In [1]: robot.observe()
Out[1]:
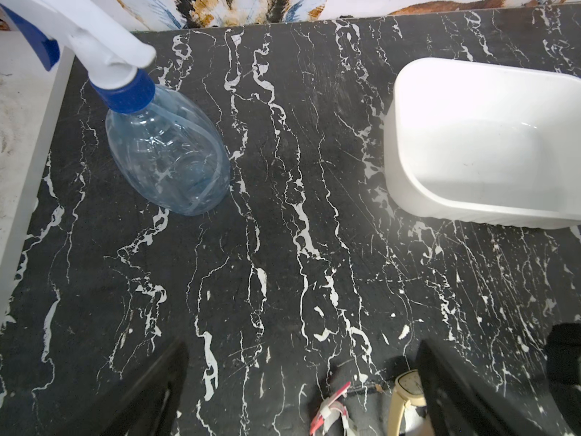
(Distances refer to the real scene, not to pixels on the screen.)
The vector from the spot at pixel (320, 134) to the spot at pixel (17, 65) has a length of 14.7 inches.
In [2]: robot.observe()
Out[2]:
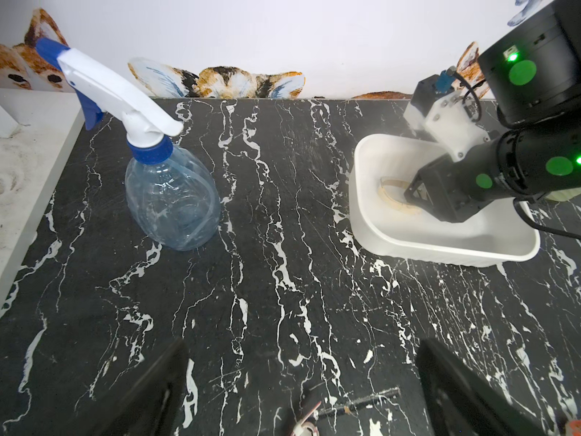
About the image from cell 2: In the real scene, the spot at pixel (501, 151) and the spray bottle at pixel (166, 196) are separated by 11.7 inches, point to point.
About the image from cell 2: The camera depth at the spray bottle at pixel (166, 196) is 8.9 inches.
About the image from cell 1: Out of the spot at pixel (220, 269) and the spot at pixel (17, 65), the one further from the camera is the spot at pixel (17, 65).
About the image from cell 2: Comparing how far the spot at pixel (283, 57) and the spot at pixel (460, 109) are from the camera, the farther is the spot at pixel (283, 57).
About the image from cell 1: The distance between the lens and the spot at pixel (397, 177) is 9.1 inches.
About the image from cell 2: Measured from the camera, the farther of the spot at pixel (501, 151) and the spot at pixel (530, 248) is the spot at pixel (530, 248).
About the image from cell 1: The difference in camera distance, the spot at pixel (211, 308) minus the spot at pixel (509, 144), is -1.9 inches.
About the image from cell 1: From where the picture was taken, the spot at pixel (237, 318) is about 9.4 inches away.
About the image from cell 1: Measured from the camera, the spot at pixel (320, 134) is 11.8 inches away.
